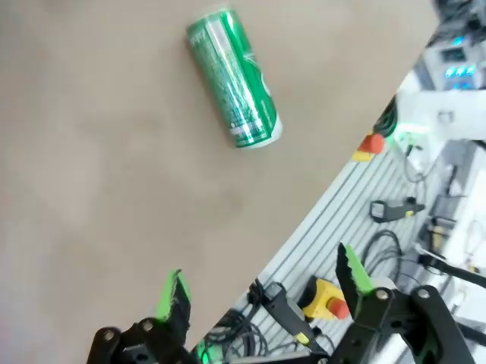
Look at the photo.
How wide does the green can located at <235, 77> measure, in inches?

About 2.0 in, judging by the image.

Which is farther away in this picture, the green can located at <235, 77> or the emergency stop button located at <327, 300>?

The emergency stop button is farther.

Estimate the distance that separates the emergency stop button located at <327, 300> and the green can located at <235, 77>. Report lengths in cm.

Close to 47.5 cm.

